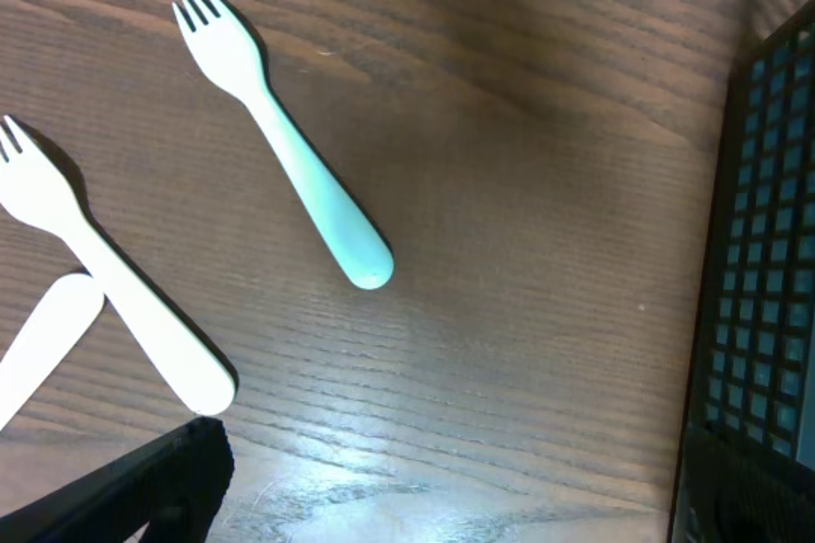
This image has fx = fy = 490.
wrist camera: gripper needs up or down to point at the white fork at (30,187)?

Shift up, then it points at the white fork at (30,187).

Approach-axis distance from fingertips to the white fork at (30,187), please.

Roughly 13.3 cm.

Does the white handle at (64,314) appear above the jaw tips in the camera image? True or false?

True.

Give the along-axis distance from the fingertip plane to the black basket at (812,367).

It's 6.0 cm.

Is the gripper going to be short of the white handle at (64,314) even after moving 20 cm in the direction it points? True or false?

false

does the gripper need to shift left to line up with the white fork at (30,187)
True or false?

true

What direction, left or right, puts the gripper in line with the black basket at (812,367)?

Pretty sure it's right.

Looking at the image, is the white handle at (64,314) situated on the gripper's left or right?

Left!

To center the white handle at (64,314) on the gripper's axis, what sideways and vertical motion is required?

The sideways and vertical offset from the gripper's axis to the white handle at (64,314) is 17.0 cm left and 3.8 cm down.

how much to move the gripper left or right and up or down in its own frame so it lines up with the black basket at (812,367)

The sideways and vertical offset from the gripper's axis to the black basket at (812,367) is 12.0 cm right and 2.7 cm down.

